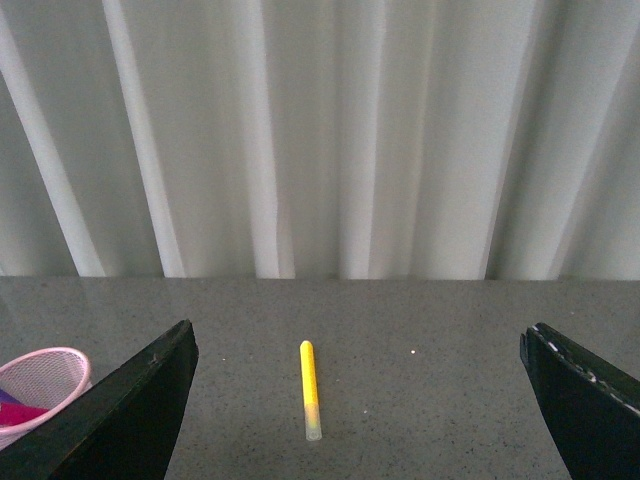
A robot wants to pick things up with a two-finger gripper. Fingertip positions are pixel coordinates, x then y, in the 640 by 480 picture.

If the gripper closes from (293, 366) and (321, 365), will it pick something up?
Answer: Yes

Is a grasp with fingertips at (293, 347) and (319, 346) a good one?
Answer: No

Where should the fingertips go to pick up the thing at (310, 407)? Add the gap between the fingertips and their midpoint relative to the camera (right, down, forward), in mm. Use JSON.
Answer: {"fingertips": [[294, 382], [324, 380]], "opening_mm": 35, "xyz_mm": [-13, 159, 463]}

